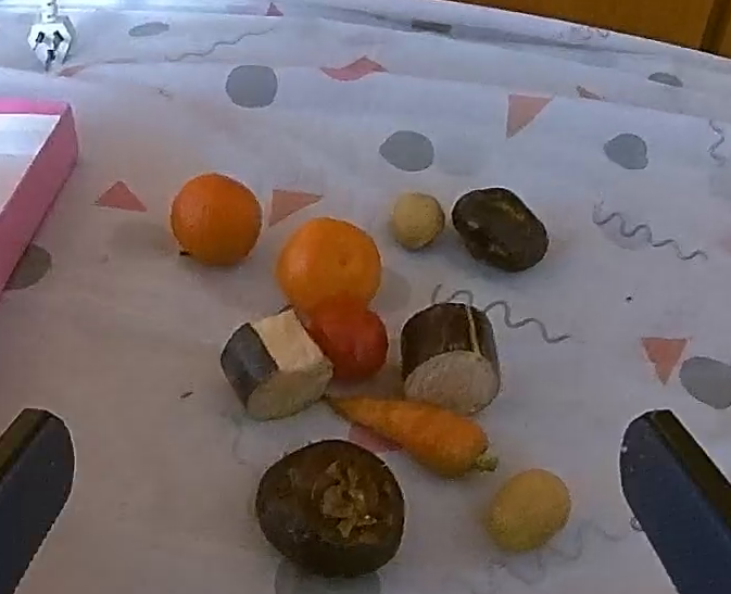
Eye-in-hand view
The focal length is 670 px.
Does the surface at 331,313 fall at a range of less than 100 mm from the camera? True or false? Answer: False.
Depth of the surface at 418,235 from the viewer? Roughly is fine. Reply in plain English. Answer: The surface at 418,235 has a depth from the camera of 302 mm.
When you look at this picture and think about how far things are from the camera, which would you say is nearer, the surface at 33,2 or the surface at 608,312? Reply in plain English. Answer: Of the surface at 33,2 and the surface at 608,312, the shallower in depth is the surface at 608,312.
